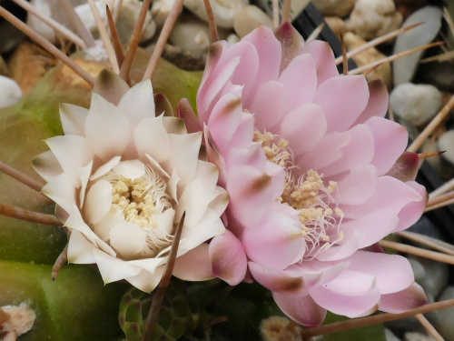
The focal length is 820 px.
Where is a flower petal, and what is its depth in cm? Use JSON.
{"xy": [107, 133], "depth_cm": 13.6}
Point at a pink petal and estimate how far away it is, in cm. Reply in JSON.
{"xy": [264, 57], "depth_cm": 14.3}
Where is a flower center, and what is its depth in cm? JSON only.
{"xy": [306, 196], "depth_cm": 15.1}
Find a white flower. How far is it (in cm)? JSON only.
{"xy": [132, 187], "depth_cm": 13.7}
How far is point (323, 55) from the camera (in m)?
0.15
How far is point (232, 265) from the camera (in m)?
0.13
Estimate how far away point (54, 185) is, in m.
0.13
